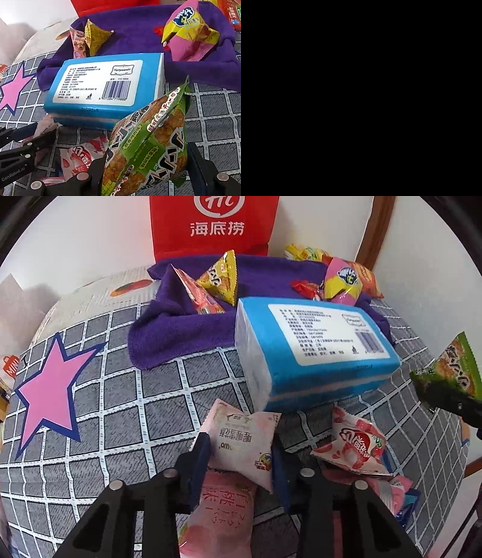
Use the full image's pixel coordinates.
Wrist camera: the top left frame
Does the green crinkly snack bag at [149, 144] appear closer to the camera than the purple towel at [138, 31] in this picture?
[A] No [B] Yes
B
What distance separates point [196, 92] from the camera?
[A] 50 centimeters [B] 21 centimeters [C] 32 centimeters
B
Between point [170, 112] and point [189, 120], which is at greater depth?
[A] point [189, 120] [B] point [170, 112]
A
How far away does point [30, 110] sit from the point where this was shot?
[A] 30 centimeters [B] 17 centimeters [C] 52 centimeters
A
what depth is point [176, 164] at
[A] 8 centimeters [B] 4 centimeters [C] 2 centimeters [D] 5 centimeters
A
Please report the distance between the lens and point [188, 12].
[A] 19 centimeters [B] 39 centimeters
A
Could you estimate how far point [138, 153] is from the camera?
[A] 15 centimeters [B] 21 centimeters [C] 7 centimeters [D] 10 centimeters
C
